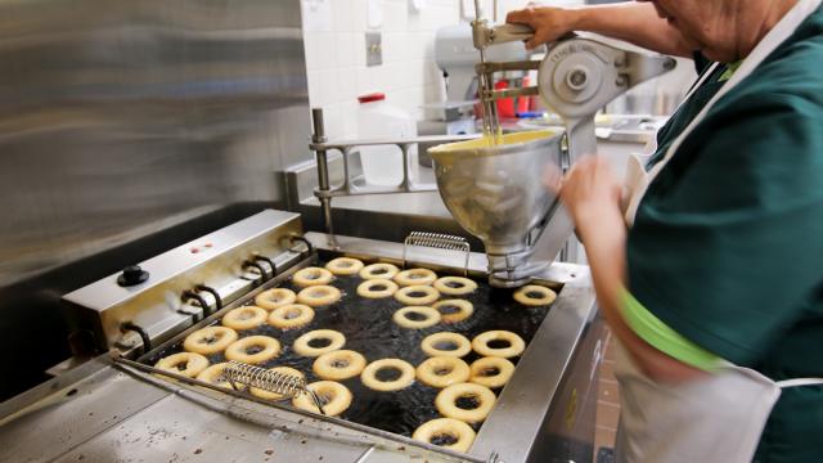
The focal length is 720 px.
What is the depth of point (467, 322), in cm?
129.4
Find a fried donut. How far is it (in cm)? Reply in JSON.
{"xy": [446, 434], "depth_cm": 100.3}
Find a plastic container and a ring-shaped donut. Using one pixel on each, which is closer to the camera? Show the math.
Plastic container: pixel (385, 129), depth ≈ 204.8 cm
Ring-shaped donut: pixel (466, 392), depth ≈ 109.1 cm
Depths: 109.1 < 204.8
Closer: ring-shaped donut
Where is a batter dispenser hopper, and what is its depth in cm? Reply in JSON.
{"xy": [525, 158], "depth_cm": 110.8}
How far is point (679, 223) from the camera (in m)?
0.750
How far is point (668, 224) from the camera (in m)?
0.759
